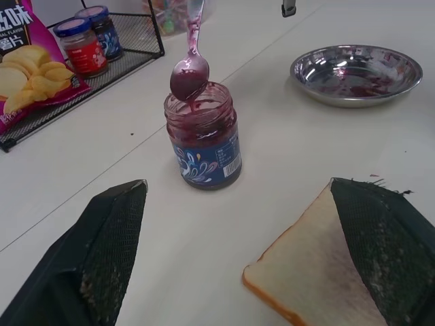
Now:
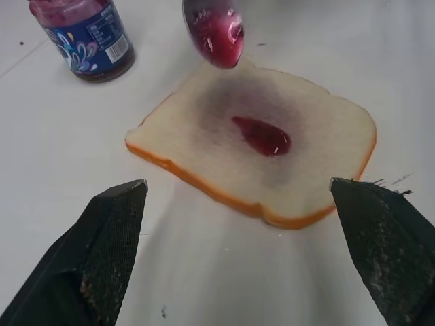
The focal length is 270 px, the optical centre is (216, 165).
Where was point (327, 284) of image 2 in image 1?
out of view
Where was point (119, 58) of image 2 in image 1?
[232, 172]
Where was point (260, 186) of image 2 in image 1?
out of view
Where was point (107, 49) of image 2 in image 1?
[224, 167]
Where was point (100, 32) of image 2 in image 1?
[224, 154]
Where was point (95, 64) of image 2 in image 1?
[210, 178]
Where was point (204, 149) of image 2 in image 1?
[337, 310]
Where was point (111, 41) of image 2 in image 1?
[230, 160]
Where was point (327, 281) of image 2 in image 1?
out of view
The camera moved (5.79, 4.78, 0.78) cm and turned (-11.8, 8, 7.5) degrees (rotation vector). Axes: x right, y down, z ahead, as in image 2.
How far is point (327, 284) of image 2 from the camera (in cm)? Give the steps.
Match in image 1: out of view, so can't triangulate
Depth ≈ 12.0 cm
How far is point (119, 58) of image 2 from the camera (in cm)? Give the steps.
Match in image 1: (232, 172)
Lens distortion: small
With the camera's turn undone = (232, 172) rotated by (11.8, -8, -7.5) degrees = (191, 116)
Disparity in x = 191 − 119 = 72 px
Pixels from centre = 191 − 216 = -25 px
Depth = (focal length × move right − pixels from centre × move ahead) ÷ disparity = (270 × 5.79 − (-25) × 0.78) ÷ 72 = (1563.3 − (-19.5)) ÷ 72 = 1582.8 ÷ 72 = 22.0 cm
